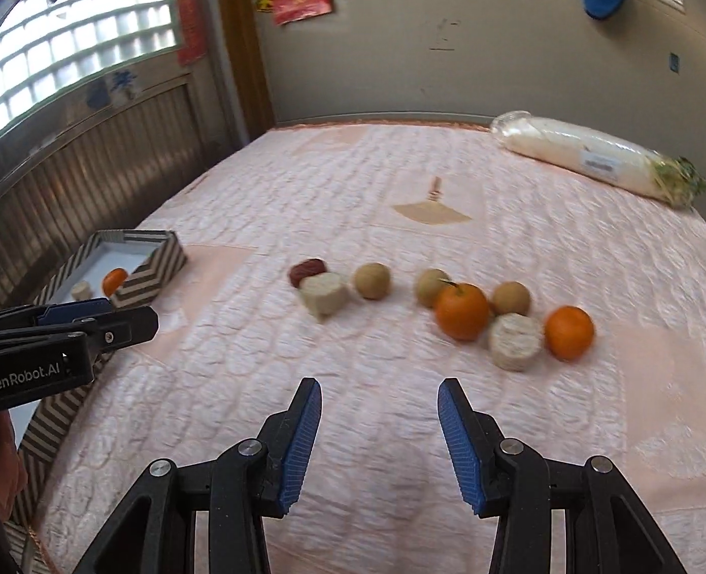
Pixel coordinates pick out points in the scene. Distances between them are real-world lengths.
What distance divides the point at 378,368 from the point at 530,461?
114mm

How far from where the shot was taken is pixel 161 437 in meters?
0.152

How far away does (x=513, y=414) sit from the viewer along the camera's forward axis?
0.444ft

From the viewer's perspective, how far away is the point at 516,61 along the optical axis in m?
0.475

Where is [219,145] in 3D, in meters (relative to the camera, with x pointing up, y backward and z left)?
(0.362, -0.688, 0.342)

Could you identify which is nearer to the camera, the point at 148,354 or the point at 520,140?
the point at 148,354

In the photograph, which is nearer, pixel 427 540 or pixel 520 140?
pixel 427 540

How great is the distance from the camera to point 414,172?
0.359 meters

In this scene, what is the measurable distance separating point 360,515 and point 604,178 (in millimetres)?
454

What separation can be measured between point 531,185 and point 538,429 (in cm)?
29.4

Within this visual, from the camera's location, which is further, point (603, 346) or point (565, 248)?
point (565, 248)

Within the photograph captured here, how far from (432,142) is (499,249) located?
0.914 ft

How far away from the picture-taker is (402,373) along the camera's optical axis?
0.167 m

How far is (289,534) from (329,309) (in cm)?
13.6

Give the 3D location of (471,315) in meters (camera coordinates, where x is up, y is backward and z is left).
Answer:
(-0.015, -0.161, -0.065)

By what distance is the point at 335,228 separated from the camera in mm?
285

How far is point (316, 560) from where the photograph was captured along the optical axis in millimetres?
99

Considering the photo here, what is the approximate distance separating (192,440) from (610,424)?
0.238 meters

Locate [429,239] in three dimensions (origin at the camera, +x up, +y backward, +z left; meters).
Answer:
(0.040, -0.254, -0.063)

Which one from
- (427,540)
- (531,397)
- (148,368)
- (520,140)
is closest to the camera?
(427,540)

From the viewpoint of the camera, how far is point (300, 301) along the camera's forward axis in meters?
0.221

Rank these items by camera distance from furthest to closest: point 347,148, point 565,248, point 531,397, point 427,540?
point 347,148, point 565,248, point 531,397, point 427,540

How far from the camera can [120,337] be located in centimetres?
12.0
